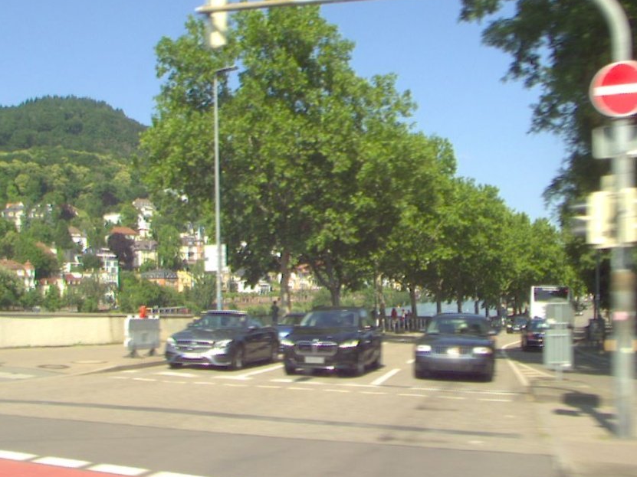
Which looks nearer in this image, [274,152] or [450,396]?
[450,396]

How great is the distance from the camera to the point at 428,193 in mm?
39161

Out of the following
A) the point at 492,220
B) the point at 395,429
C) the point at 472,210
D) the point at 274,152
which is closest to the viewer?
the point at 395,429

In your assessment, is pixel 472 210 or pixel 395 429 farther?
pixel 472 210

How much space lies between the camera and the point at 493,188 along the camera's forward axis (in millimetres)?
63509

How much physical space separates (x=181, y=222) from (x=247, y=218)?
5257mm

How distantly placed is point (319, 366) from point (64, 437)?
28.6 feet

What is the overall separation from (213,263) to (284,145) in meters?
8.11

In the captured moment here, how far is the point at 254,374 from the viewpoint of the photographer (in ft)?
55.6

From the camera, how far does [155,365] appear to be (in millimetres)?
18654

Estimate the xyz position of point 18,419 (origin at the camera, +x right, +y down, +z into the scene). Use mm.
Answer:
(-3906, 2271, 9488)

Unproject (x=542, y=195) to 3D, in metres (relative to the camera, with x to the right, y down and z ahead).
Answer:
(8.62, -1.56, 29.78)

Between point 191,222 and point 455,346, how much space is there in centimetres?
2250

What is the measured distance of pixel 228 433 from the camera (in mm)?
8810

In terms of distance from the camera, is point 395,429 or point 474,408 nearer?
point 395,429

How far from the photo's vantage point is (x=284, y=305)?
1490 inches

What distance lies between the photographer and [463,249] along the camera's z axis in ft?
182

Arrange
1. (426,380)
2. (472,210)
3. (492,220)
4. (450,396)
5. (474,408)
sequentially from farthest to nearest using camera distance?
1. (492,220)
2. (472,210)
3. (426,380)
4. (450,396)
5. (474,408)

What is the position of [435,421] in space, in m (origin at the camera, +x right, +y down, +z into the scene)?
(1.59, 2.42, 10.27)

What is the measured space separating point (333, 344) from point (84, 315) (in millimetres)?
12811

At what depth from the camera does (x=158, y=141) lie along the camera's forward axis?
35026 mm

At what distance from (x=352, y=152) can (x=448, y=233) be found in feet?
76.4

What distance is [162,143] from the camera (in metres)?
35.0
